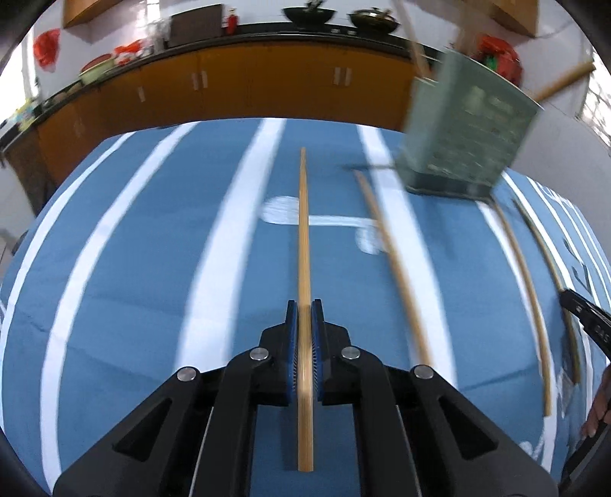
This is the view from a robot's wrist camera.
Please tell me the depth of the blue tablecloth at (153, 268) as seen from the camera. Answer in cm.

Its depth is about 14.3 cm.

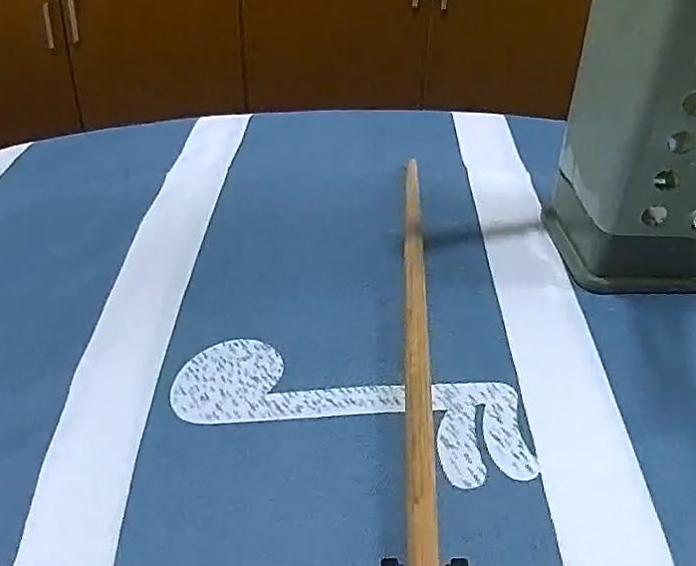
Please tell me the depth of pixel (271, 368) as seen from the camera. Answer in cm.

Its depth is about 17.6 cm.

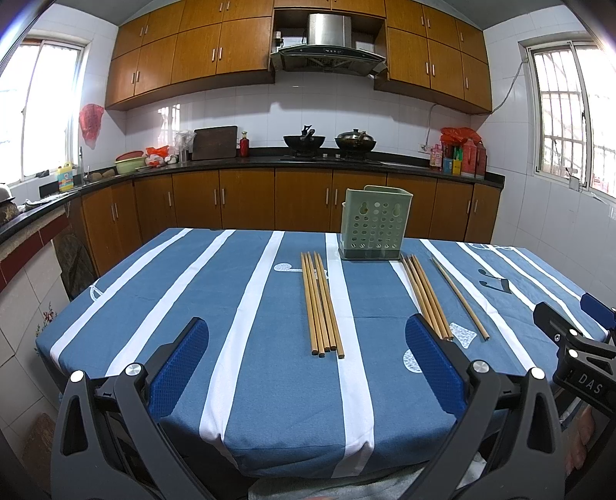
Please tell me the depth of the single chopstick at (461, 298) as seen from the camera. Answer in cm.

Its depth is about 34.5 cm.

